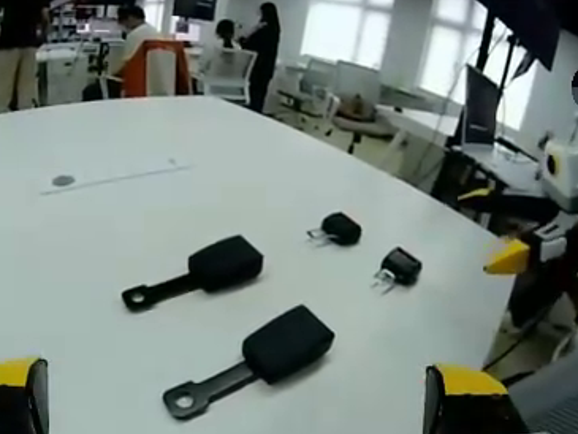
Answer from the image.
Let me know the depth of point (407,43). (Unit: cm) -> 427.0cm
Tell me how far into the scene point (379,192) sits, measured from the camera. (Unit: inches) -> 28.8in
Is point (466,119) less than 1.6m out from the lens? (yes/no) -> yes
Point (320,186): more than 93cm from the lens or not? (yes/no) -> no
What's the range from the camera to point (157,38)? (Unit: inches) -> 90.6in
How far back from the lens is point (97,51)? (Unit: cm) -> 276.5cm
